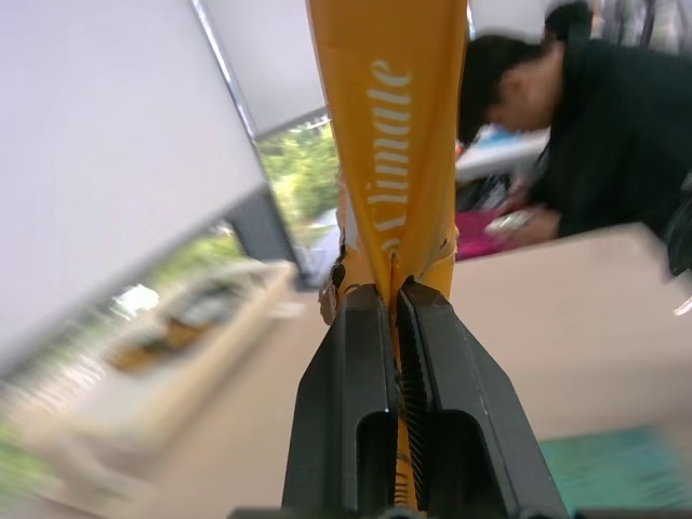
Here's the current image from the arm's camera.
<question>How long would a straight line from the surface at <428, 158> to the surface at <85, 290> be?</question>
<answer>roughly 808mm</answer>
<question>How long would a straight line from the surface at <382, 298> to the surface at <381, 311> be?</question>
<answer>roughly 5mm</answer>
<question>How long would a straight line from the surface at <435, 75> to the surface at <64, 295> be?</question>
<answer>roughly 797mm</answer>
<question>Camera distance of the surface at <64, 295>?</question>
<answer>roughly 703mm</answer>
<question>Of the surface at <382, 298> and the surface at <85, 290>, which sits deeper in the scene?</question>
<answer>the surface at <85, 290></answer>
<question>How far does the surface at <428, 158> lie from the point of view of this shot?</question>
<answer>roughly 84mm</answer>
<question>Could you estimate how far the surface at <381, 311> is from the camera?</question>
<answer>roughly 79mm</answer>
